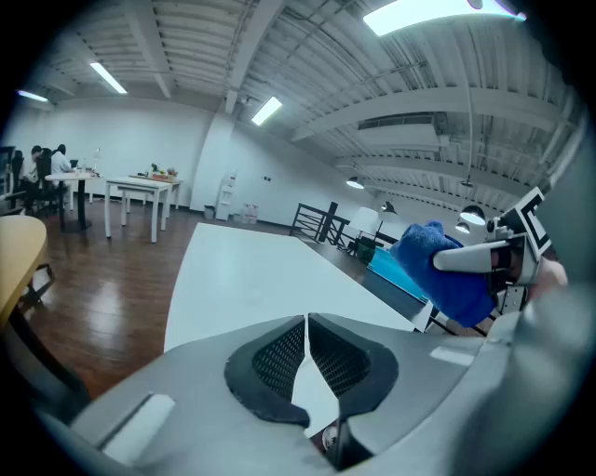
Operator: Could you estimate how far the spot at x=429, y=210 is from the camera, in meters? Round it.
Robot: About 3.85 m.
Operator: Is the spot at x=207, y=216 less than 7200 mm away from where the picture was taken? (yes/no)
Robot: Yes.
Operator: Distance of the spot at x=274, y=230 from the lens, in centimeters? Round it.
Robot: About 384 cm.
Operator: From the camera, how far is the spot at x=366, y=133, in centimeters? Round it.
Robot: About 206 cm.
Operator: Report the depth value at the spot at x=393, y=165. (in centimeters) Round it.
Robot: About 282 cm.
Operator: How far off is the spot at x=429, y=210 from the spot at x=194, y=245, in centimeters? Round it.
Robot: About 605 cm.
